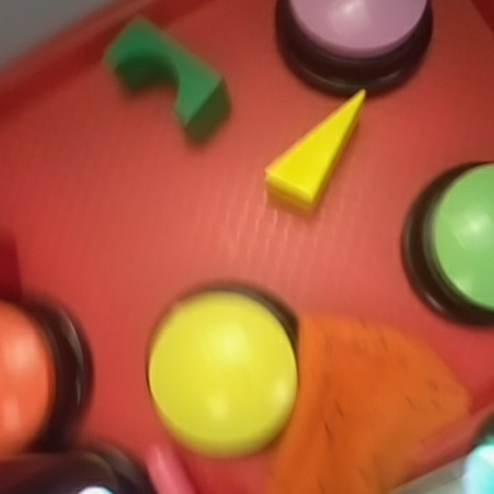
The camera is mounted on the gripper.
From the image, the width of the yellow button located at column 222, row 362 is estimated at 73 mm.
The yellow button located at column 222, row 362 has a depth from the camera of 222 mm.
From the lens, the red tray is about 263 mm away.
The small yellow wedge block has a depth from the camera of 225 mm.
